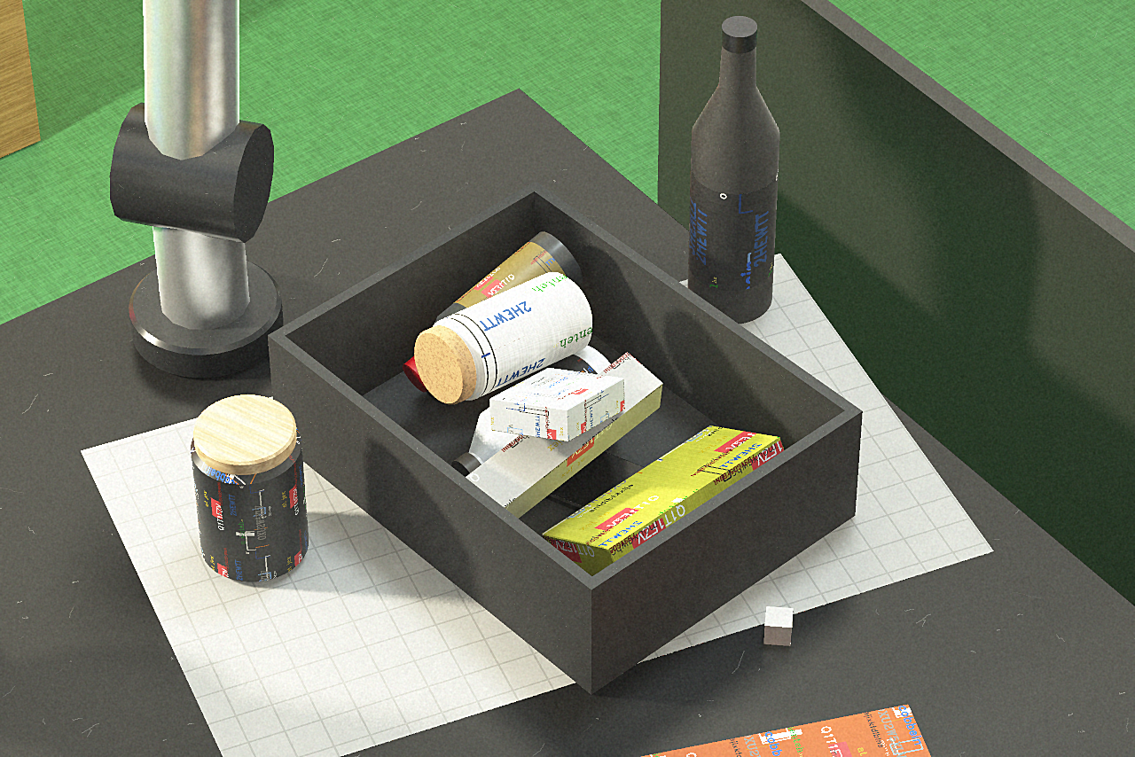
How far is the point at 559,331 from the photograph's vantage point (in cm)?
296.1

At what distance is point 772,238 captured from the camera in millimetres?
3130

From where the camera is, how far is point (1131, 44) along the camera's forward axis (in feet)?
14.826

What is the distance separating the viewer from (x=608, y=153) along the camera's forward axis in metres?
4.361

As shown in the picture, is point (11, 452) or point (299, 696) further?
point (11, 452)

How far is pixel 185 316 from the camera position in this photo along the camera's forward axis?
310.6cm

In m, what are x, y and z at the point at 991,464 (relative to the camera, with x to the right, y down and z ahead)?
(0.398, 0.081, 3.348)

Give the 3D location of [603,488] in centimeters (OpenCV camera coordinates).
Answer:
(3.0, 9.3, 299.8)

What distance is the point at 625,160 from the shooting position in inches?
171.30

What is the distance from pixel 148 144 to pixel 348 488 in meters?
0.335

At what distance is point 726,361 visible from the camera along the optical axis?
3.009m

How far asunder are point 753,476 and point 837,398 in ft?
0.382

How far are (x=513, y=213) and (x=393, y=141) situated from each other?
1288mm

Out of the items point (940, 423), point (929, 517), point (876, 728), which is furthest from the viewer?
point (940, 423)

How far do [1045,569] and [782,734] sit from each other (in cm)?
30.5

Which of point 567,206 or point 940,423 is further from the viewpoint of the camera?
point 940,423

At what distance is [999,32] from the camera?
178.70 inches
